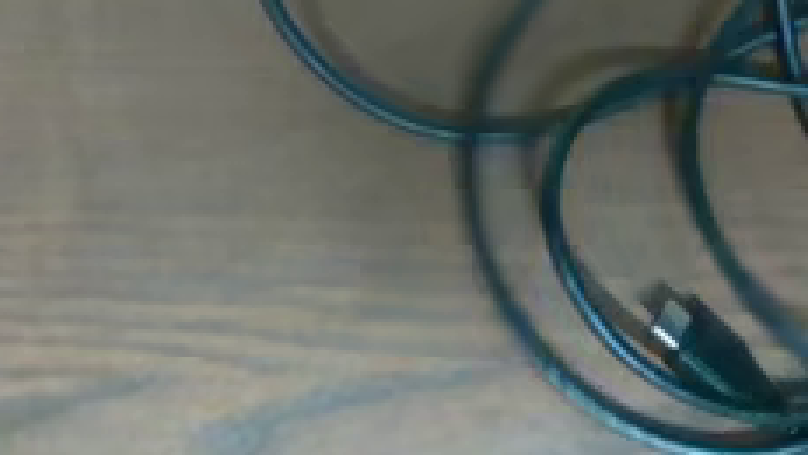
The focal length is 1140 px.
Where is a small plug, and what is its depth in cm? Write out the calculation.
Location: (704, 351)
Edges: (648, 297), (759, 408)
Apparent span = √((759 − 648)² + (408 − 297)²) = 157 px
True span ≈ 4.5 cm
Depth = focal length × true span ÷ apparent span = 1140 × 4.5 ÷ 157 = 32.7 cm
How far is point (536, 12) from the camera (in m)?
0.38
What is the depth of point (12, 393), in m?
0.35
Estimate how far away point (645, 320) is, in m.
0.35
